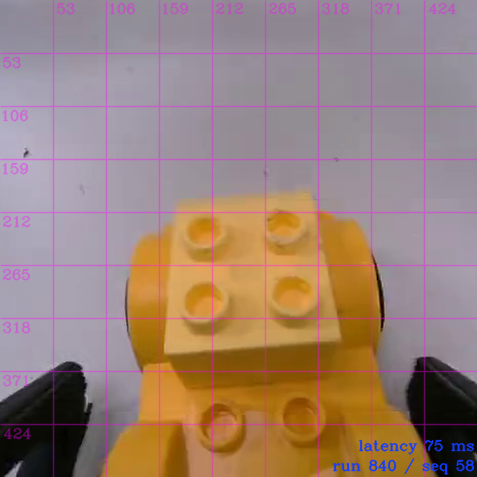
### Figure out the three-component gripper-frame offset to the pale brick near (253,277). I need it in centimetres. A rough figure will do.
0 to the right, then 3 up, then 0 back

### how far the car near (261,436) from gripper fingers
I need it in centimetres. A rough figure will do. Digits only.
2

